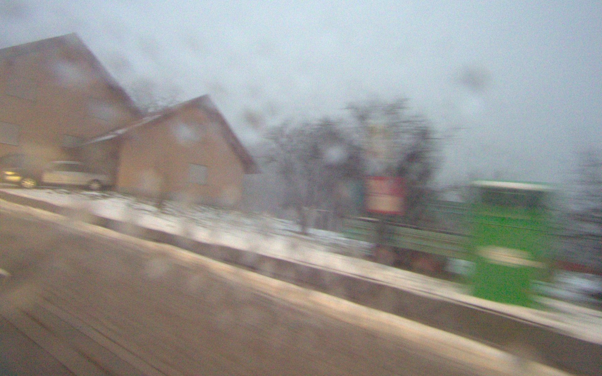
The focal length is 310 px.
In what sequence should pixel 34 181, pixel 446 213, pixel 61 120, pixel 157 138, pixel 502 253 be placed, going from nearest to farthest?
pixel 502 253 < pixel 446 213 < pixel 34 181 < pixel 157 138 < pixel 61 120

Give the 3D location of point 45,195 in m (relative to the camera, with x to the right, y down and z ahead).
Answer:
(-10.58, -0.04, 12.75)

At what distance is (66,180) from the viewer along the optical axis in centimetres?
1565

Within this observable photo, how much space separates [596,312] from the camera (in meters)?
5.55

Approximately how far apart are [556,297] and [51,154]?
25320 millimetres

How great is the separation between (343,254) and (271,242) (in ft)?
6.50

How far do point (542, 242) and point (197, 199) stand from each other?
18966mm

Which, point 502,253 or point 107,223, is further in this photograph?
point 107,223

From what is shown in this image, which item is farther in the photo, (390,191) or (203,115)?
(203,115)

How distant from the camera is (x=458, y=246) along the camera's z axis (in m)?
6.95

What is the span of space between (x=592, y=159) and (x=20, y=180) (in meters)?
22.4

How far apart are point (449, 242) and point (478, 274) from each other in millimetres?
1827

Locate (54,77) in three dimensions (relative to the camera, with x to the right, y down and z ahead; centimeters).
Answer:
(-1565, -725, 1953)

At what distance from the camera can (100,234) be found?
7.46 metres

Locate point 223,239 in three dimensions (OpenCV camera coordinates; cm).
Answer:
(-207, 108, 806)

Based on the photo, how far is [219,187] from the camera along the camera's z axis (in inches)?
862

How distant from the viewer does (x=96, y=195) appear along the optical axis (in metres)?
14.4

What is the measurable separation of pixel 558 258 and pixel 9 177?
811 inches

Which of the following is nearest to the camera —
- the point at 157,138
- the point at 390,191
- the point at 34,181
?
the point at 390,191

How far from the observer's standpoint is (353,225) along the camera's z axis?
27.1ft

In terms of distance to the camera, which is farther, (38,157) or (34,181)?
(38,157)

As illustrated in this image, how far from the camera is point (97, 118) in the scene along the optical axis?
21342 mm

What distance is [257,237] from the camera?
9.09 meters
